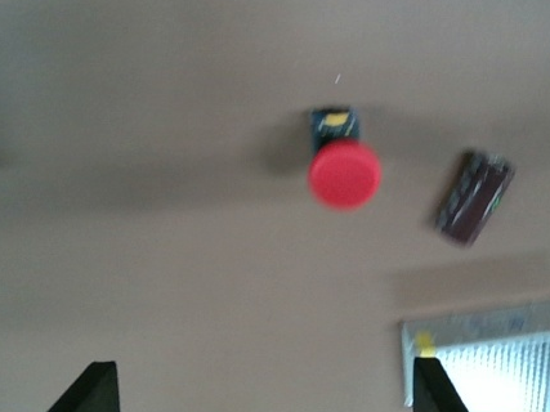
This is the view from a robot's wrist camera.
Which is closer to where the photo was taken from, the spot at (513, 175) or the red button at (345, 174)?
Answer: the red button at (345, 174)
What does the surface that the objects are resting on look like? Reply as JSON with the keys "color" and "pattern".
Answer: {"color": "beige-grey", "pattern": "plain"}
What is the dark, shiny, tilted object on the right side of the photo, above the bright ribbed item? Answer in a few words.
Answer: A dark brown cylinder, possibly a battery
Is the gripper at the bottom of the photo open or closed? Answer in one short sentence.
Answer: The gripper is open.
